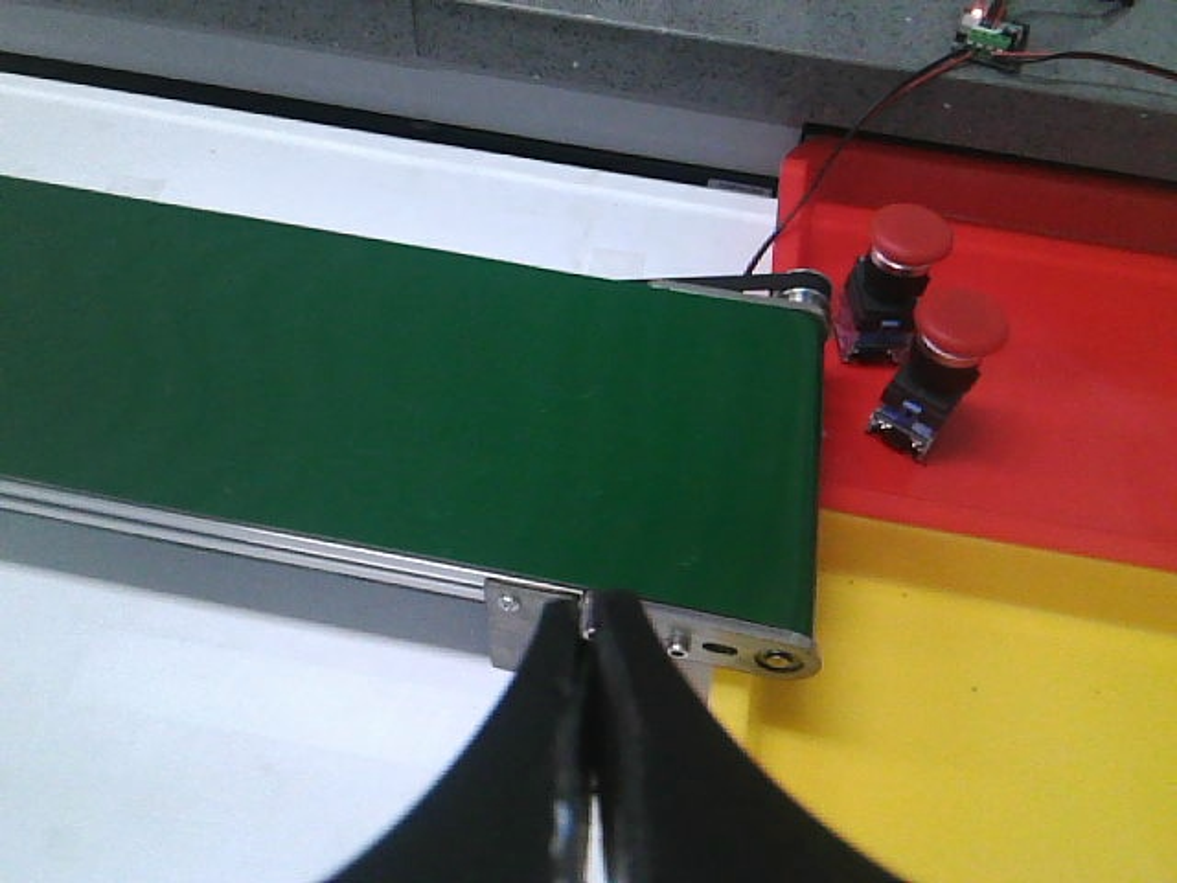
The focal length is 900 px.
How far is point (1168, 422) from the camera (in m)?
0.445
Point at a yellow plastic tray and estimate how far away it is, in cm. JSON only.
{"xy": [982, 731], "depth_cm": 34.8}
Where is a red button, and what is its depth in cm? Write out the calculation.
Pixel: (909, 234)
Edges: (872, 235), (951, 235)
Size in the image = 951 - 872 = 79 px
Actual size ≈ 3.5 cm
Depth = focal length · actual size / size in the image = 900 · 3.5 / 79 = 39.9 cm
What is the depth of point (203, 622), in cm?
36.5
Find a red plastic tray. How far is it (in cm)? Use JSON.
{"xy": [1056, 458], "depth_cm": 42.9}
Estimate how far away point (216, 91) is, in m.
0.577
